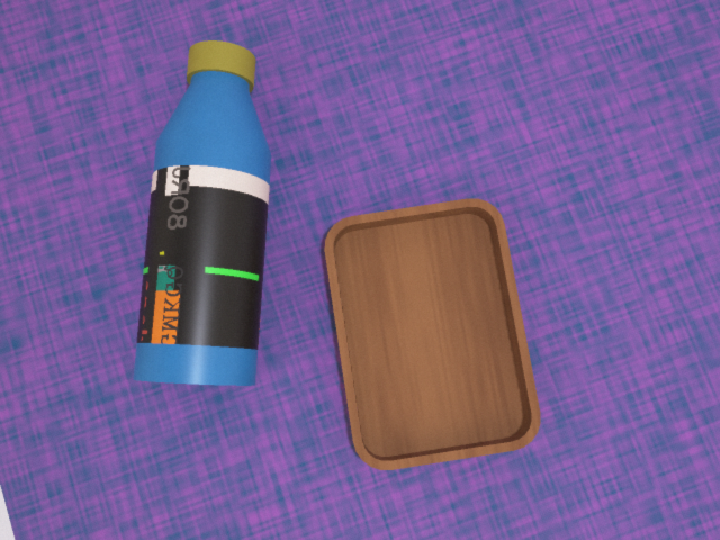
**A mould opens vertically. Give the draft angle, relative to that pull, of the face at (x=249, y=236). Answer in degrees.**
34°.

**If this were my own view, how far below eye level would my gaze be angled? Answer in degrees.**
82°.

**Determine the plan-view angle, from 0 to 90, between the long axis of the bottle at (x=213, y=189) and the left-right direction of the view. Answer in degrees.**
87°.

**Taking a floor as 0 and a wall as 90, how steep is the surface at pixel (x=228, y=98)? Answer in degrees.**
35°.

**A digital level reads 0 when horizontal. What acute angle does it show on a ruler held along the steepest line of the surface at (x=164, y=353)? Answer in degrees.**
17°.

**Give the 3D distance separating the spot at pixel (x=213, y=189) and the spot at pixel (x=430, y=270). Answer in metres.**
0.11 metres.

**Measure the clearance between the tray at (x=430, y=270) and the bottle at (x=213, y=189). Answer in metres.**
0.03 metres.

